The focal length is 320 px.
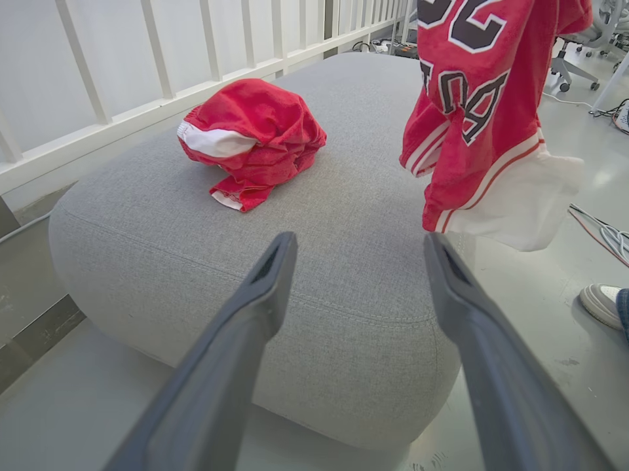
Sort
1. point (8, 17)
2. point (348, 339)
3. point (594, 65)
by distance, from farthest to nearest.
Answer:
point (594, 65) → point (8, 17) → point (348, 339)

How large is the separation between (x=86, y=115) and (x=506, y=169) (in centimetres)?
92.9

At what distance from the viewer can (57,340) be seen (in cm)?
64.4

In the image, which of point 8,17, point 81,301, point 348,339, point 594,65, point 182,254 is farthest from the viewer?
point 594,65

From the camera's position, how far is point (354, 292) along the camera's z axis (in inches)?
11.92

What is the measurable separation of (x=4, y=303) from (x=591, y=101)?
9.576 ft

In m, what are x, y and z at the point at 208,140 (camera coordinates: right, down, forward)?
(-0.103, -0.094, 0.325)

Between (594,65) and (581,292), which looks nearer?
(581,292)

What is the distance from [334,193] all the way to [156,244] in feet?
0.679

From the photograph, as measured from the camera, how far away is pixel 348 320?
0.979ft

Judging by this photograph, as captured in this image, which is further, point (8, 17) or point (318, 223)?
point (8, 17)

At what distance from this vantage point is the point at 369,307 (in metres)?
0.297

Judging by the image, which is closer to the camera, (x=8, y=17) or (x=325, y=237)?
(x=325, y=237)

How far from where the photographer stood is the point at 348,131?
1.620 feet

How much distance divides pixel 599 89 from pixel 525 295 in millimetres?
2390

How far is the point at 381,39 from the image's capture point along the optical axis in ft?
7.923

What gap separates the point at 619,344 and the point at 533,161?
26.04 inches

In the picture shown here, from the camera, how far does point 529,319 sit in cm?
64.6

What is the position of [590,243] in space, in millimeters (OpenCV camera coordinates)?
(803, 24, 838)

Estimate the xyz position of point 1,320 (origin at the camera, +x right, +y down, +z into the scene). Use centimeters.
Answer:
(-55.0, 15.1, 60.0)

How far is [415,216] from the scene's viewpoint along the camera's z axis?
36.5cm

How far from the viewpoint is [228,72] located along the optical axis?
3.590 ft

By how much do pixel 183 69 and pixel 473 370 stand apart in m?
1.140
